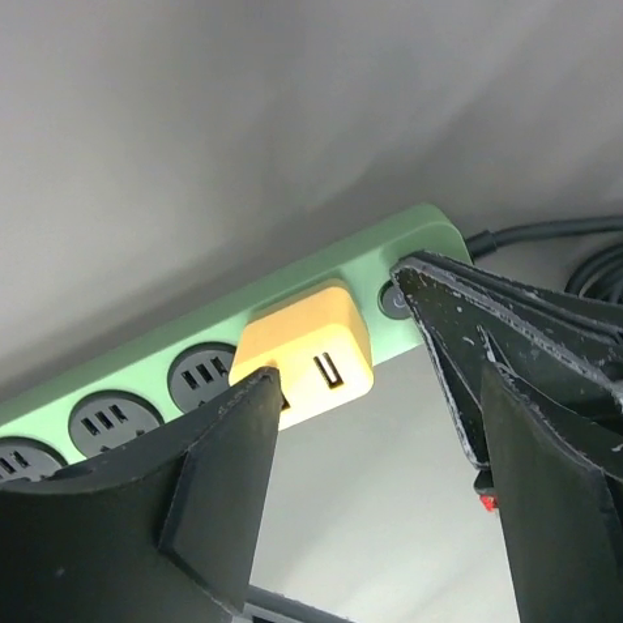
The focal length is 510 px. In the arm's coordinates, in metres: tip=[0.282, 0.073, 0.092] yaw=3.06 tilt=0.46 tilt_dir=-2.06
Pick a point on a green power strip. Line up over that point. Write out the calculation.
Green power strip: at (135, 368)
Spot straight below the gripper: (373, 361)
Offset right in the image ≈ -0.084 m
Offset up in the image ≈ -0.022 m
Image right, in the arm's axes = (cos(yaw), sin(yaw)) = (cos(3.06), sin(3.06)) = (-0.997, 0.082)
Image up, in the arm's axes = (-sin(yaw), cos(yaw)) = (-0.082, -0.997)
Move = offset right × image right + offset up × image up = -0.084 × (-0.997, 0.082) + (-0.022) × (-0.082, -0.997) = (0.086, 0.015) m
New position = tip + move = (0.282, 0.073) + (0.086, 0.015) = (0.368, 0.088) m
Distance to move = √(0.086² + 0.015²) = 0.087 m
Lined up before the move (within 0.02 m)? 0.087 ≥ 0.02, so no
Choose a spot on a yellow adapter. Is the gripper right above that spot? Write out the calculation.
Yellow adapter: at (311, 336)
Spot straight below the gripper: (373, 361)
Offset right in the image ≈ -0.019 m
Offset up in the image ≈ 0.008 m
Image right, in the arm's axes = (cos(yaw), sin(yaw)) = (cos(3.06), sin(3.06)) = (-0.997, 0.082)
Image up, in the arm's axes = (-sin(yaw), cos(yaw)) = (-0.082, -0.997)
Move = offset right × image right + offset up × image up = -0.019 × (-0.997, 0.082) + 0.008 × (-0.082, -0.997) = (0.018, -0.010) m
New position = tip + move = (0.282, 0.073) + (0.018, -0.010) = (0.300, 0.063) m
Distance to move = √(0.018² + (-0.010)²) = 0.021 m
Lined up (within 0.02 m)? 0.021 ≥ 0.02, so no
